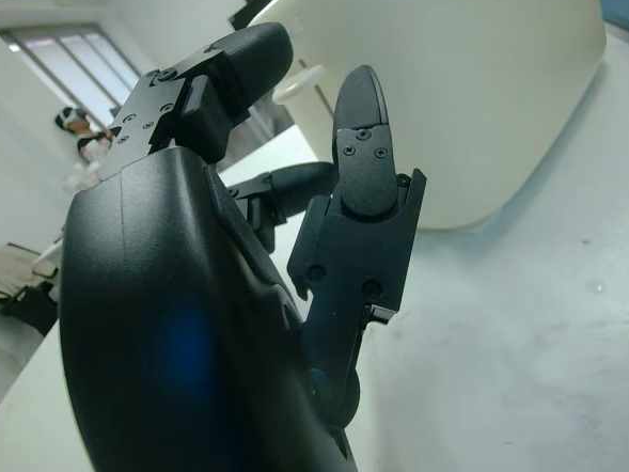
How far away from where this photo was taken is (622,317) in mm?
133

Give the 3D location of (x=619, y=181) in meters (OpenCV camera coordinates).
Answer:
(0.166, -0.030, 0.175)

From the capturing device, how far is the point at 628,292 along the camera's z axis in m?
0.14

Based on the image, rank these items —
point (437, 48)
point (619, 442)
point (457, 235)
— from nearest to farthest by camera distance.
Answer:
1. point (619, 442)
2. point (437, 48)
3. point (457, 235)

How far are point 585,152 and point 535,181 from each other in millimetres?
33

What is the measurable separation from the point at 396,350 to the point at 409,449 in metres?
0.05

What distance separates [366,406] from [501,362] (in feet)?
0.22

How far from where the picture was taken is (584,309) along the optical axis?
0.14 m

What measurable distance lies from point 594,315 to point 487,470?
0.08 meters

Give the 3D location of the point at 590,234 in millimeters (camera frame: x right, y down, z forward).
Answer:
(140, -1, 164)

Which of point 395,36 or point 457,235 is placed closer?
point 395,36

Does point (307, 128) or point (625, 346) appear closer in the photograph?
point (625, 346)

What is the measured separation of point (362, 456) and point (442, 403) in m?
0.04

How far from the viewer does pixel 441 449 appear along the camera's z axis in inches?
5.31

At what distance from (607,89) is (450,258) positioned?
0.18 m

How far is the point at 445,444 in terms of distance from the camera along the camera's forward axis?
0.14m

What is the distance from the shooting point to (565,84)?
202mm

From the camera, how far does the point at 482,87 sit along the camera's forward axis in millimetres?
163

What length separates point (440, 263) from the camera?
0.658ft

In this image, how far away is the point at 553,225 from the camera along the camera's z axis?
0.18 meters

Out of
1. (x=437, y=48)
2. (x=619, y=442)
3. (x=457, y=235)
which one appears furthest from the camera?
(x=457, y=235)

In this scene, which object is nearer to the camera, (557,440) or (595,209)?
(557,440)

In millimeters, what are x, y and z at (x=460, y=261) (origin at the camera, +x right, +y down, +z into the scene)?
(88, 15, 194)
